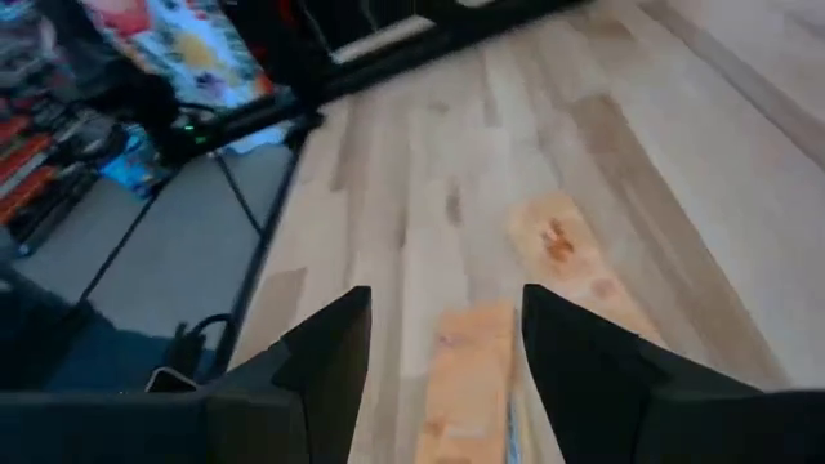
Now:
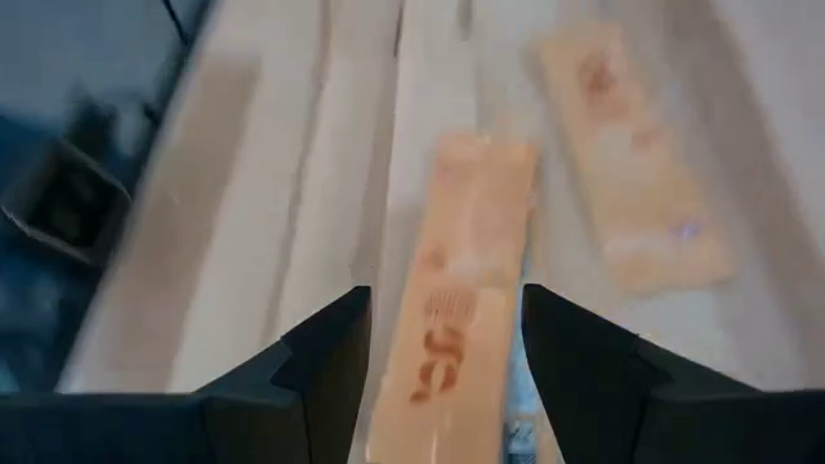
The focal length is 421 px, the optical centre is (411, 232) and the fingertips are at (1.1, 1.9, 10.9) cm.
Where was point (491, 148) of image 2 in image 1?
[480, 318]
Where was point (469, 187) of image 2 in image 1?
[461, 357]
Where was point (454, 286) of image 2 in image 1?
[452, 452]
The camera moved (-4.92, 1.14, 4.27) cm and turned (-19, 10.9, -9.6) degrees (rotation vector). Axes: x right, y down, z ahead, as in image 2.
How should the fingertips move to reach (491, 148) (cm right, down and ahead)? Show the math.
Same point in image 1: (480, 318)
Lens distortion: small
Without the rotation = (480, 318) rotated by (19, -10.9, 9.6) degrees = (395, 180)
Shift in x = 395 - 491 = -96 px
Pixels from centre = 395 - 411 = -16 px
Depth = (focal length · move right - pixels from centre · move ahead) / shift = (421 · (-4.92) - (-16) · 4.27) / (-96) = (-2071.32 - (-68.32)) / (-96) = -2003 / (-96) = 20.9 cm
Right of the camera = (x - centre x) · depth / focal length = (491 - 411) · 20.9 / 421 = 4.0 cm
Down from the camera = (y - centre y) · depth / focal length = (148 - 232) · 20.9 / 421 = -4.2 cm
Offset = (right, down, depth) - fingertips = (4.0, -4.2, 20.9) - (1.1, 1.9, 10.9) = (2.9, -6.1, 10.0) cm
Between the fingers? no
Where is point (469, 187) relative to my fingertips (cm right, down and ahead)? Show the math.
Same point in image 1: (461, 357)
Lens distortion: small
Without the rotation = (461, 357) rotated by (19, -10.9, 9.6) degrees = (371, 214)
Shift in x = 371 - 469 = -98 px
Pixels from centre = 371 - 411 = -40 px
Depth = (focal length · move right - pixels from centre · move ahead) / shift = (421 · (-4.92) - (-40) · 4.27) / (-98) = (-2071.32 - (-170.8)) / (-98) = -1900.52 / (-98) = 19.4 cm
Right of the camera = (x - centre x) · depth / focal length = (469 - 411) · 19.4 / 421 = 2.7 cm
Down from the camera = (y - centre y) · depth / focal length = (187 - 232) · 19.4 / 421 = -2.1 cm
Offset = (right, down, depth) - fingertips = (2.7, -2.1, 19.4) - (1.1, 1.9, 10.9) = (1.6, -4.0, 8.5) cm
Between the fingers? no
